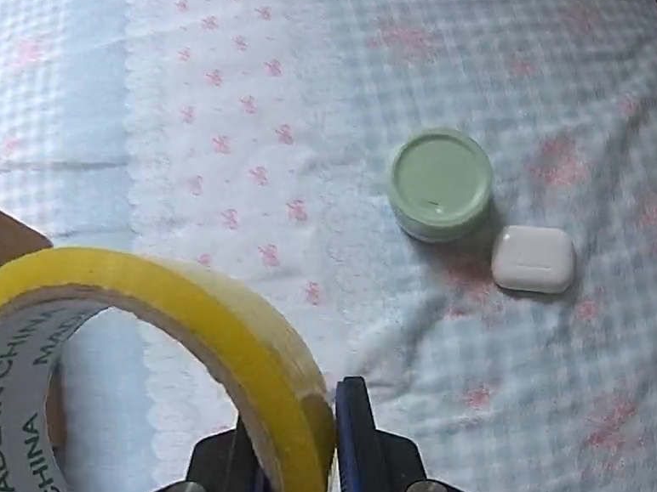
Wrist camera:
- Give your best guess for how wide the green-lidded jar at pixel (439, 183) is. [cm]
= 7
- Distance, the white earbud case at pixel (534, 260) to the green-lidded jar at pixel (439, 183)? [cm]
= 8
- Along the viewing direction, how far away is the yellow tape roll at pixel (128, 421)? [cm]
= 35
